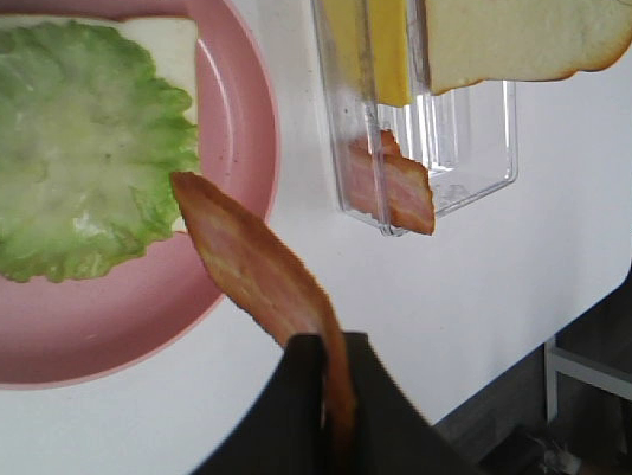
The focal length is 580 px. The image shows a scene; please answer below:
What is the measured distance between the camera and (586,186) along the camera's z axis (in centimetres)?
59.9

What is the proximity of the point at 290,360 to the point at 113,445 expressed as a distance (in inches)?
10.44

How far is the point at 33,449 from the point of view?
30.1 cm

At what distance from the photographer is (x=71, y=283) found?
0.289 metres

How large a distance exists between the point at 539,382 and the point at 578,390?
220mm

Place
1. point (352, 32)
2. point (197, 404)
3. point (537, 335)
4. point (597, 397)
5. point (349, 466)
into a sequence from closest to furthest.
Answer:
point (349, 466)
point (352, 32)
point (197, 404)
point (537, 335)
point (597, 397)

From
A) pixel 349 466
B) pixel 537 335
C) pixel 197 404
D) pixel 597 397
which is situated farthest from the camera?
pixel 597 397

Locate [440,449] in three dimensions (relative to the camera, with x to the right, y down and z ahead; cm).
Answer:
(1.6, 2.7, 7.7)

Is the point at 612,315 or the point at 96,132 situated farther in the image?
the point at 612,315

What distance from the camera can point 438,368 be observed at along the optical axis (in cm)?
50.3

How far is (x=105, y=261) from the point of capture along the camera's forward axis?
0.914 feet

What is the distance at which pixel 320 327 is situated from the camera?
0.377 ft

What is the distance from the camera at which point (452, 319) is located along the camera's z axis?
0.503 metres

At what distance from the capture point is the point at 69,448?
12.30 inches

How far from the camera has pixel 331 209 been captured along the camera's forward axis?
1.292 feet

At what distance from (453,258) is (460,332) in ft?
0.234

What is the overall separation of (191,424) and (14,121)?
0.667 feet

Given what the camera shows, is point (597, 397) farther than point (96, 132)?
Yes

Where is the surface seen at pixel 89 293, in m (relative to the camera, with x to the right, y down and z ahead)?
(-0.113, 0.028, 0.295)

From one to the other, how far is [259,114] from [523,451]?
211.1 cm

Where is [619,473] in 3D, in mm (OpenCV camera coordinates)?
(1063, 824, 2073)

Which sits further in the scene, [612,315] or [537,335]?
[612,315]

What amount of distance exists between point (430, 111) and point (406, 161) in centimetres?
12.3
